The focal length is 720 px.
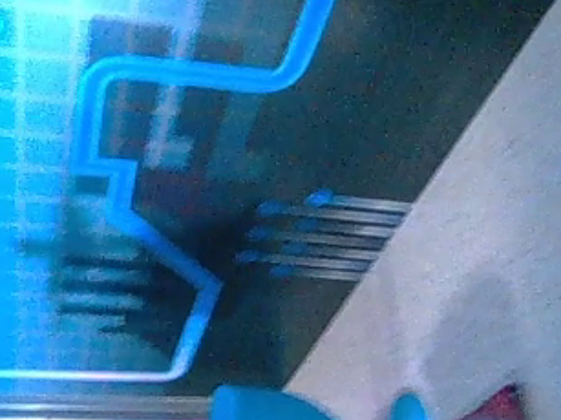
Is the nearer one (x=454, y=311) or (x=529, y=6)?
(x=529, y=6)

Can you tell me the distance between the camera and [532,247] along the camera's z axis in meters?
0.49

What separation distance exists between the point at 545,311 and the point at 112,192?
1.094 ft

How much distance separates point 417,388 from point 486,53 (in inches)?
10.76

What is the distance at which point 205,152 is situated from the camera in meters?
0.56

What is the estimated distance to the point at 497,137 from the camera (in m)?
0.54

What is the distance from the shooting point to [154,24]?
0.46 meters

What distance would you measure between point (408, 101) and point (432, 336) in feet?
0.63

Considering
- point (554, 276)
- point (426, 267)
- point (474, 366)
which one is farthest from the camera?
point (426, 267)

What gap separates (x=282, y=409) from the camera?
1.825 feet

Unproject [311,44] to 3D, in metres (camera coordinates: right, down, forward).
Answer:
(0.019, -0.110, 0.496)

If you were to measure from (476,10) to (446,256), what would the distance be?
0.19 meters

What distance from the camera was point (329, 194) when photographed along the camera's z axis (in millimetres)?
624

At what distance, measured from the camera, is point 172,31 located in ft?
1.54

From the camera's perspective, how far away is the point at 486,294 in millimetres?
533

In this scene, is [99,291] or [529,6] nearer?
[529,6]

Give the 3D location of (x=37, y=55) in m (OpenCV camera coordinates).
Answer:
(-0.162, -0.103, 0.467)

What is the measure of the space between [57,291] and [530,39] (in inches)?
18.23

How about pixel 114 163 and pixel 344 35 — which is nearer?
pixel 344 35

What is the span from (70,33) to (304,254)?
32.2 centimetres

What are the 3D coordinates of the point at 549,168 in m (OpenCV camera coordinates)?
(0.168, -0.025, 0.486)

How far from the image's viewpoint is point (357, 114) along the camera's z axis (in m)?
0.55

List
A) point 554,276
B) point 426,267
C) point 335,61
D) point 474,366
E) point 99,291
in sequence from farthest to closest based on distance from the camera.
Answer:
point 99,291
point 426,267
point 474,366
point 335,61
point 554,276
